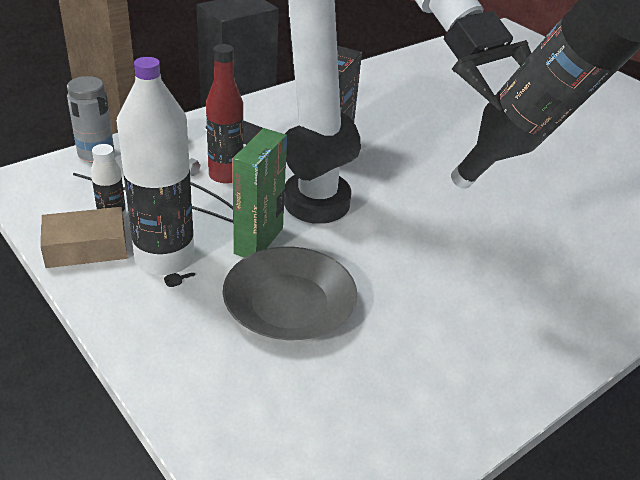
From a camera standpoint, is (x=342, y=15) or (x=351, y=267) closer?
(x=351, y=267)

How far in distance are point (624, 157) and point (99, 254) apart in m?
0.98

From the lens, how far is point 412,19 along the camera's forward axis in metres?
3.92

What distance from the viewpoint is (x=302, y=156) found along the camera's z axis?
43.06 inches

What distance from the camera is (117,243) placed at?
40.92 inches

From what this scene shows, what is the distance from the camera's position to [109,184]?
107.6 cm

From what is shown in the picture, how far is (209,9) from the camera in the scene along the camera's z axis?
2.72m

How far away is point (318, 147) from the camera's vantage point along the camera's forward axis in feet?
3.51

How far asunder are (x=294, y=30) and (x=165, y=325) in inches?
17.54

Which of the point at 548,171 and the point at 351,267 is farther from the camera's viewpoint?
the point at 548,171

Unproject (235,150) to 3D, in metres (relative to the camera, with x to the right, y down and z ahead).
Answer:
(-0.140, -0.148, 1.191)

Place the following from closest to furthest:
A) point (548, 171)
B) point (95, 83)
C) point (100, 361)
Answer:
point (100, 361), point (95, 83), point (548, 171)

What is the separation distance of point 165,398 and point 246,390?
9.8 centimetres

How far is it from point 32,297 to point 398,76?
1278mm

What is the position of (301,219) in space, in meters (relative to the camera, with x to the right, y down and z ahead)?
(-0.030, -0.033, 1.154)

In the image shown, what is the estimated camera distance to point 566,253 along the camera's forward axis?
114.1cm

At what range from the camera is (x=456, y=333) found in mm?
991
